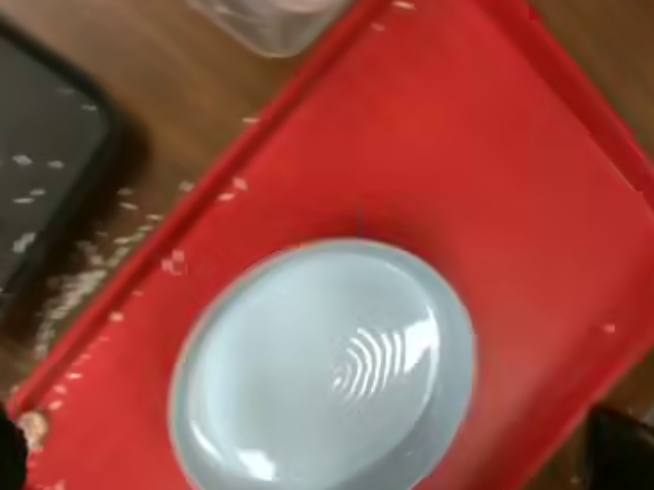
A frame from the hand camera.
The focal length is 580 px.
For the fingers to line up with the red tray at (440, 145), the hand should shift 0.084 m right.
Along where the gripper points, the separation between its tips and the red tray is 0.264 m.
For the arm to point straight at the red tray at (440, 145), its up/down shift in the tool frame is 0.037 m down.
